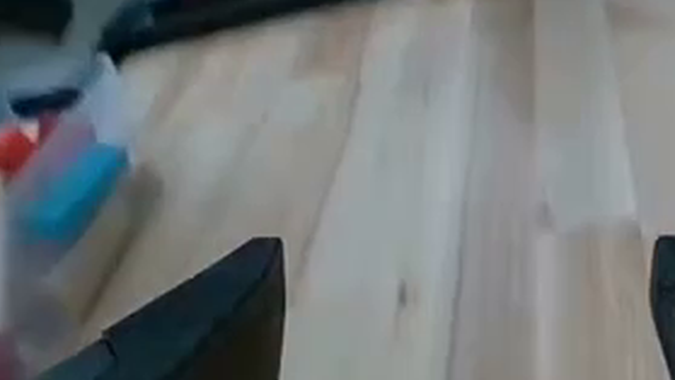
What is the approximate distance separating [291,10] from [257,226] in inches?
10.40

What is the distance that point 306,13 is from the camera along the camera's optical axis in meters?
0.62

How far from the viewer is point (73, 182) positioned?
429 mm

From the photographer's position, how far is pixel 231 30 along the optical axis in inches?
25.61

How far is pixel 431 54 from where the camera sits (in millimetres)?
501

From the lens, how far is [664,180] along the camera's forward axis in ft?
1.10

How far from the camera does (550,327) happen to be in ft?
0.98

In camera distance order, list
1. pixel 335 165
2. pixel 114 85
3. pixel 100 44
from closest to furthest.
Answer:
pixel 335 165 < pixel 114 85 < pixel 100 44

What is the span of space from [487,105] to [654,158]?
0.11 metres

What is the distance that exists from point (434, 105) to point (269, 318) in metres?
0.37

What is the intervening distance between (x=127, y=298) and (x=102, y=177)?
72mm

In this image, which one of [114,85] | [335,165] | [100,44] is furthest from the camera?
[100,44]

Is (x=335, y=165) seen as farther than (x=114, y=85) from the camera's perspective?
No

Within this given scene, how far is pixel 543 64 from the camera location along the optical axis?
44.4 cm

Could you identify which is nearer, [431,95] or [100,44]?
[431,95]

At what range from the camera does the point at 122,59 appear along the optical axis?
26.94 inches

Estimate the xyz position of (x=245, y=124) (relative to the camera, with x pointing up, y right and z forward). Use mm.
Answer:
(43, -59, 514)

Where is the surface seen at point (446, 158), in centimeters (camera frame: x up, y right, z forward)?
(1.7, 5.7, 40.8)

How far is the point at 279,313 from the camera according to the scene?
0.337 ft

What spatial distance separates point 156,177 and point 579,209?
271 mm

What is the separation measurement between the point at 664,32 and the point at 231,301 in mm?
406

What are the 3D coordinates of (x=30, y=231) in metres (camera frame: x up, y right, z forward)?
(-0.020, -0.152, 0.403)
